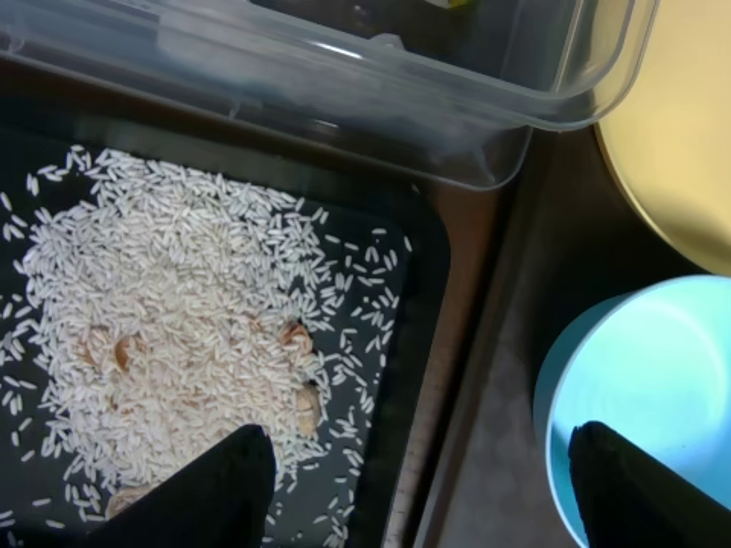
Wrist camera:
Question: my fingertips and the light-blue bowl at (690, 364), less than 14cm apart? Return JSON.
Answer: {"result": false}

